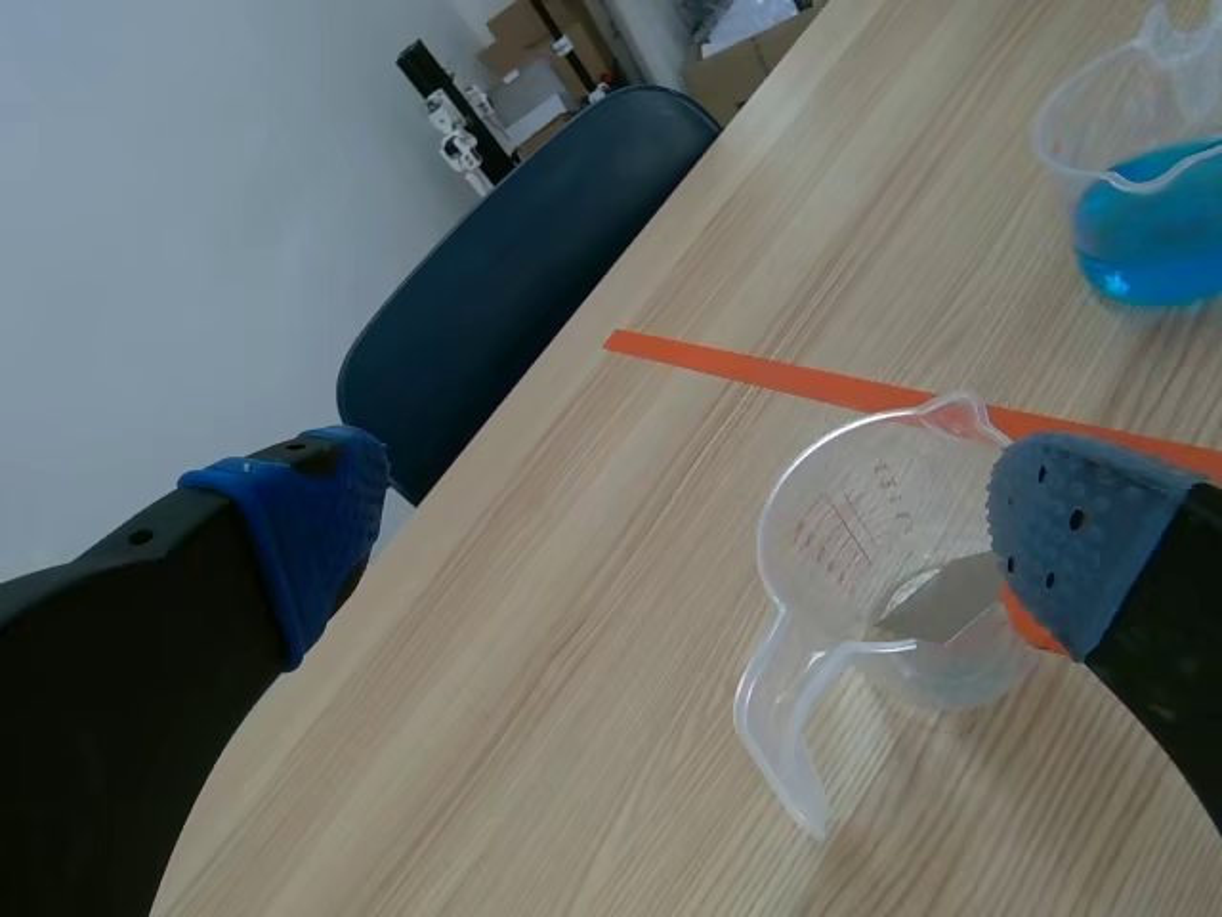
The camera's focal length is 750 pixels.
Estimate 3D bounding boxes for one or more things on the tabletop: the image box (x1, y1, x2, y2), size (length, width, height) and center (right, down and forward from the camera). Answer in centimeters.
- clear plastic measuring cup: [735, 394, 1035, 839], [13.0, 7.9, 8.6], [10.3, 6.3, 26.9] cm

